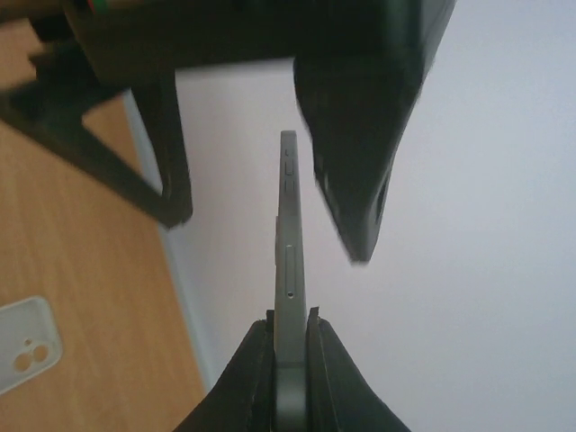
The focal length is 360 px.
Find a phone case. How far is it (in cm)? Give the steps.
Pixel: (27, 346)
Edge pixels: (31, 297), (31, 378)
Apparent size = 378 - 297 = 81 px
Real size ≈ 8.0 cm
Depth = focal length * real size / apparent size = 360 * 8.0 / 81 = 35.6 cm
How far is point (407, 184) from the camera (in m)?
0.450
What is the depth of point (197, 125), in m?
0.548
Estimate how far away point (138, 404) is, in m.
0.455
